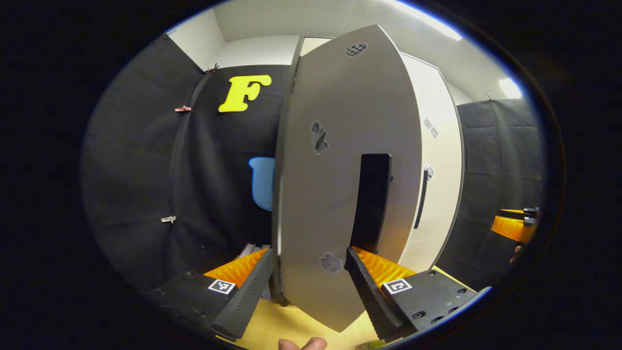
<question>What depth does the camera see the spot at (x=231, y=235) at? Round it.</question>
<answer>72 centimetres.</answer>
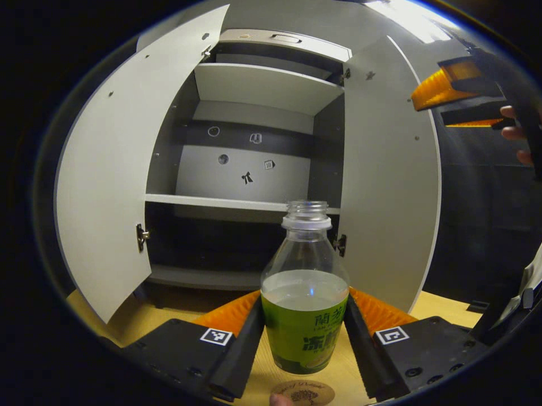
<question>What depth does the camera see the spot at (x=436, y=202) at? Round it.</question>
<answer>17 centimetres.</answer>
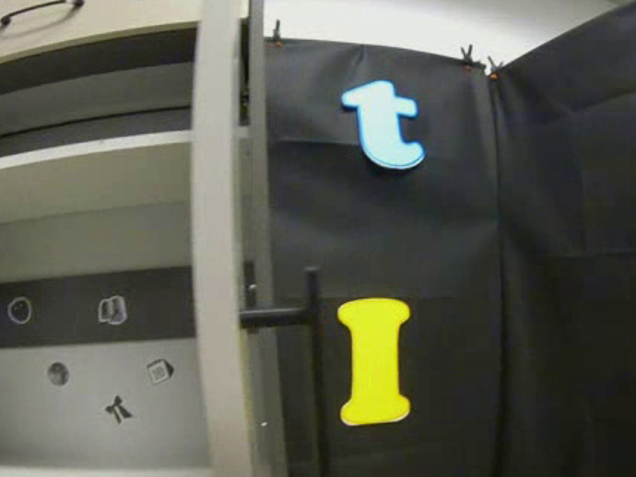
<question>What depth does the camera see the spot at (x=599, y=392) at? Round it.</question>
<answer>84 centimetres.</answer>
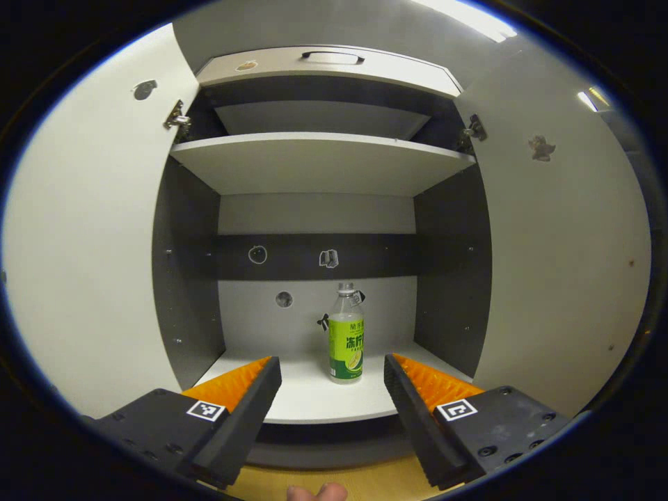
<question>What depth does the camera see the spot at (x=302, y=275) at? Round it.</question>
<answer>49 centimetres.</answer>
